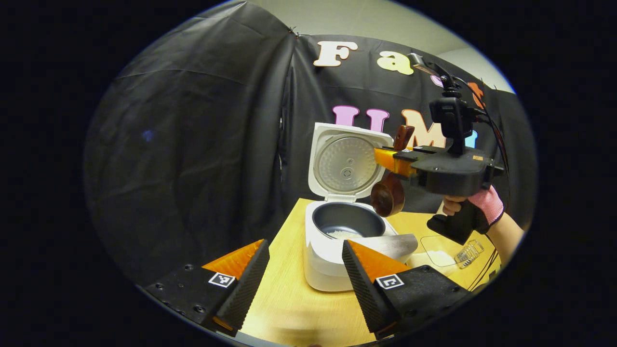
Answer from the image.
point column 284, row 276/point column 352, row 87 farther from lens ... point column 352, row 87
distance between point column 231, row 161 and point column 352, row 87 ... 738 mm
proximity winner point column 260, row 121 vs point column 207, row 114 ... point column 207, row 114
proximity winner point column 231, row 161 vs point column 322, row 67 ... point column 231, row 161
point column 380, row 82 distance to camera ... 618 mm
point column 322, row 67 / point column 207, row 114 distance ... 736 mm
